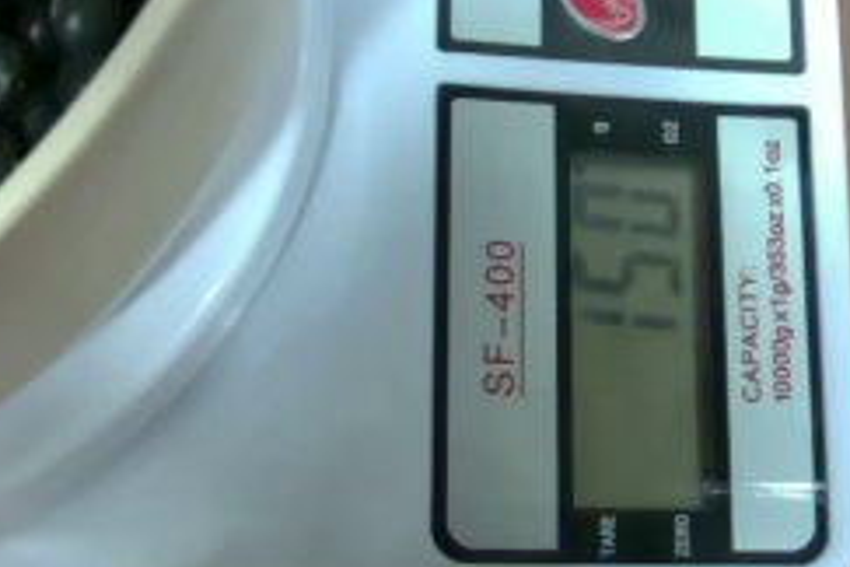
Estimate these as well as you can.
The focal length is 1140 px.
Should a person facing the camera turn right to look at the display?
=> No.
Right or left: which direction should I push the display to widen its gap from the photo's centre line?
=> Right.
